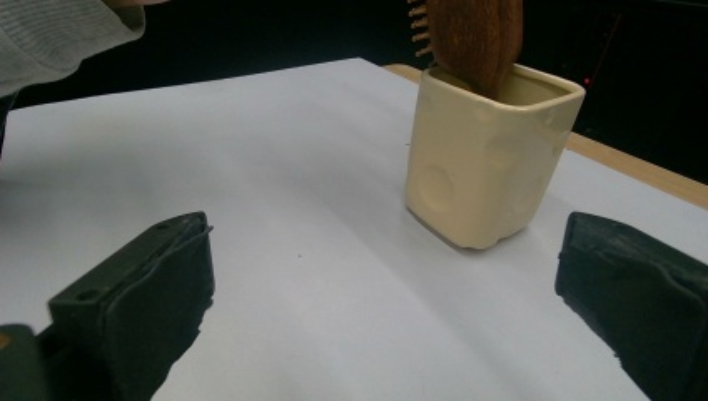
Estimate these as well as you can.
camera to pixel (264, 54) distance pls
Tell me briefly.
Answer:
It's 26.9in away.
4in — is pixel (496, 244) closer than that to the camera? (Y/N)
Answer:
N
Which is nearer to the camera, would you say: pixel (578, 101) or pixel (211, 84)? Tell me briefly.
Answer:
That's pixel (578, 101).
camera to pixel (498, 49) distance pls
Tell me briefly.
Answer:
It's 8.7in away.
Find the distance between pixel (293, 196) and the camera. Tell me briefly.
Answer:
Looks like 12.0in.
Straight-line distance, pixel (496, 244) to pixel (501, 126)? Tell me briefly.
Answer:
Close to 4.1in.
